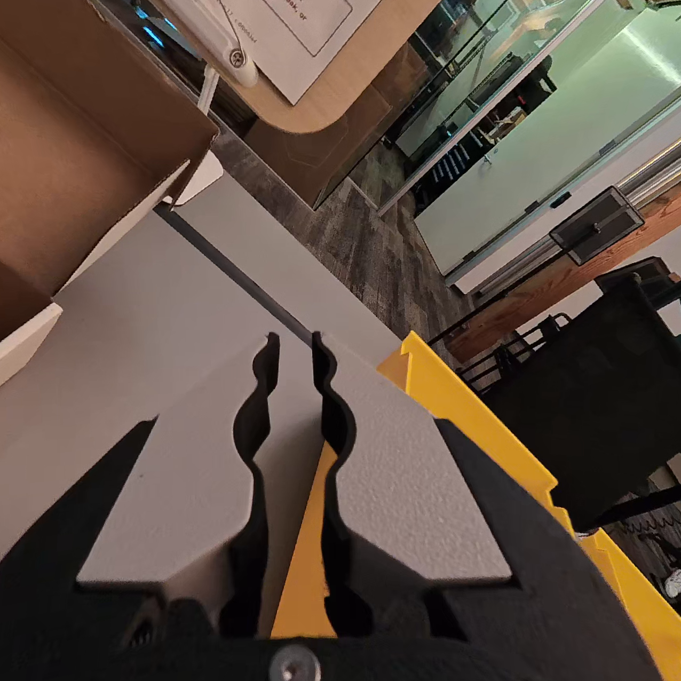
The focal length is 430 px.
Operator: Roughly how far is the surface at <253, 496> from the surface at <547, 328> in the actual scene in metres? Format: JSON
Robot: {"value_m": 2.50}
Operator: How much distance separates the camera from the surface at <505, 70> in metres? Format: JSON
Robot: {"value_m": 3.81}
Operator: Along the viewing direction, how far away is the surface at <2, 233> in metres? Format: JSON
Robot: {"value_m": 0.18}
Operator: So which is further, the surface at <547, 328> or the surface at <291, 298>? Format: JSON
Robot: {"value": "surface at <547, 328>"}
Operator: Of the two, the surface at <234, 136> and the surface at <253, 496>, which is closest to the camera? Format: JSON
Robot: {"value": "surface at <253, 496>"}
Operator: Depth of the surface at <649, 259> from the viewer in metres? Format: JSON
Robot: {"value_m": 2.49}
